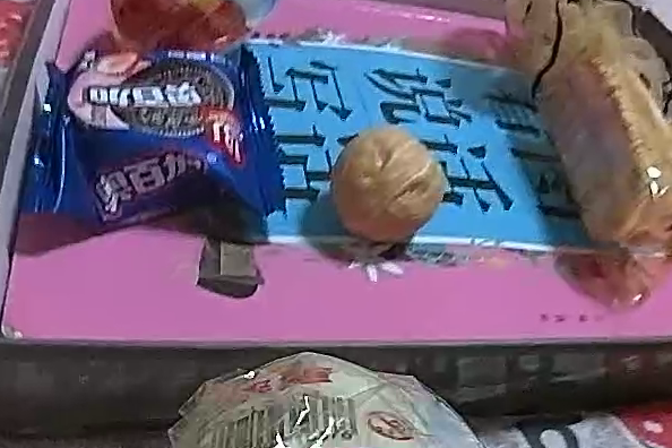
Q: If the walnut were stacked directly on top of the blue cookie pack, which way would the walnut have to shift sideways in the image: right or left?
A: left
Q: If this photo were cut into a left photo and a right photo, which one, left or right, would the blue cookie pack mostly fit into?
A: left
